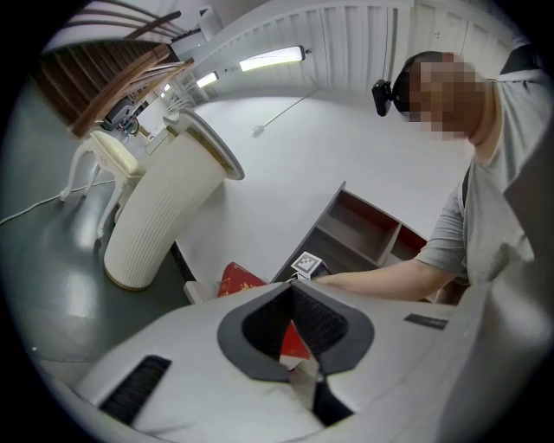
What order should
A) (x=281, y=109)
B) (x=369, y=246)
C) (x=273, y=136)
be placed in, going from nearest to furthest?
(x=369, y=246)
(x=273, y=136)
(x=281, y=109)

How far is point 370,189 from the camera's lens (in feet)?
2.16

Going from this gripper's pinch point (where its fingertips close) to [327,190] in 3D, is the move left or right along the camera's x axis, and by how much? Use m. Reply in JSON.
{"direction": "right", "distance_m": 0.244}

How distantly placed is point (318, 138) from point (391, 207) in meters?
0.70

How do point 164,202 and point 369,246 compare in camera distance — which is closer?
point 164,202

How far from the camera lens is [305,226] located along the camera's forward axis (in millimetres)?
654

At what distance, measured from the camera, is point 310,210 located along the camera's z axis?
2.237ft

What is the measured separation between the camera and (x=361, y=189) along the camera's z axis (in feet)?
2.19

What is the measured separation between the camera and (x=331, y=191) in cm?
69.9

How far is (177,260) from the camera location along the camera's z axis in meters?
0.79

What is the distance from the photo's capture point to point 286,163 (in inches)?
33.26

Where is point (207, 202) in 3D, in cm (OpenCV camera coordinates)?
(-54.4, -11.3, 86.1)

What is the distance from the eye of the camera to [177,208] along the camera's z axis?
0.41 m

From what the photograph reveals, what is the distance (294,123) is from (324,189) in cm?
77.8

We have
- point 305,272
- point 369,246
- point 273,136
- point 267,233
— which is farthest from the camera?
point 273,136

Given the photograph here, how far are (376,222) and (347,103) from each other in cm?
138.7

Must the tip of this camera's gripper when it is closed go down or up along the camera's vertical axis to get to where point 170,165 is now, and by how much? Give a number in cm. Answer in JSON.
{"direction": "up", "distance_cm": 24.0}

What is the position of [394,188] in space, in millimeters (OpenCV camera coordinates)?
(658, -180, 625)

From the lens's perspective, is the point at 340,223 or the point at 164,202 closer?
the point at 164,202

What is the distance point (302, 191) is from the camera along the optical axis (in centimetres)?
73.6

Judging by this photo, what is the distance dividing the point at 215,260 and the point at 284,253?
40.8 centimetres

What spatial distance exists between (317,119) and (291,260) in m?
1.20

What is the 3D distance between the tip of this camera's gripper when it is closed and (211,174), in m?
0.50

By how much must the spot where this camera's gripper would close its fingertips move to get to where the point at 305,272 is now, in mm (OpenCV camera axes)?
(51, 86, 206)

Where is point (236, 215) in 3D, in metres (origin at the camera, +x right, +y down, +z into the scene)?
(-0.279, -0.016, 0.765)

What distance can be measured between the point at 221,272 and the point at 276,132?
45.03 inches

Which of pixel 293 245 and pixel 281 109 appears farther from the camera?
pixel 281 109
